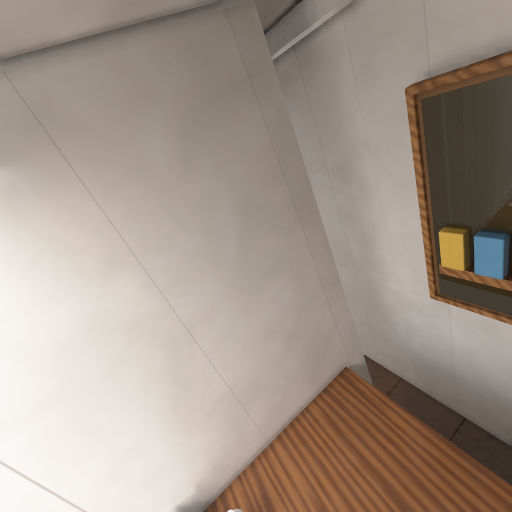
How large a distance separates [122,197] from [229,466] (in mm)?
1232

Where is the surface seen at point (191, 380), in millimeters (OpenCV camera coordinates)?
(-244, 470, 989)

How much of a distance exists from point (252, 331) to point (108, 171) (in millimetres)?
764

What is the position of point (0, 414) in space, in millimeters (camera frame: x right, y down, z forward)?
(-693, 430, 710)

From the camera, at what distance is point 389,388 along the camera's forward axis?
215.6 centimetres

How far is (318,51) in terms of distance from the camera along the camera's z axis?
47.04 inches

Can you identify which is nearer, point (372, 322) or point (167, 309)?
point (167, 309)

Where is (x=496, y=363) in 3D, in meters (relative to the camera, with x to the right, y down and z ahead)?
(1.247, 0.558, 1.359)

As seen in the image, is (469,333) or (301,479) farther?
(469,333)

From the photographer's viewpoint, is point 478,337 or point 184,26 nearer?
point 184,26

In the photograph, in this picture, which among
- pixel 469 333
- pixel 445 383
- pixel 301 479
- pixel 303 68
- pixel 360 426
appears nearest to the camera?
pixel 301 479

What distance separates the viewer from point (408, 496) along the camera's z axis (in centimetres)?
95.1

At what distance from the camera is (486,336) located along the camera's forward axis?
1317mm

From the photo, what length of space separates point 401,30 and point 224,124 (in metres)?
0.710

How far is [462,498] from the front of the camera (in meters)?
0.897

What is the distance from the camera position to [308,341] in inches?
50.15

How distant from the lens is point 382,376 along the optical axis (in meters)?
2.259

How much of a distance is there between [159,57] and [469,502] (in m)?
1.700

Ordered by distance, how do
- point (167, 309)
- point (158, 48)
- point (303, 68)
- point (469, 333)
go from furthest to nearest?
point (469, 333) > point (303, 68) > point (167, 309) > point (158, 48)

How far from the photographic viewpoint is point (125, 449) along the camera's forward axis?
3.002ft

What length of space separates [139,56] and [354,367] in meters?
1.688

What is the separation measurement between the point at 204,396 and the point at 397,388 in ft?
5.973

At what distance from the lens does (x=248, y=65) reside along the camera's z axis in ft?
2.767
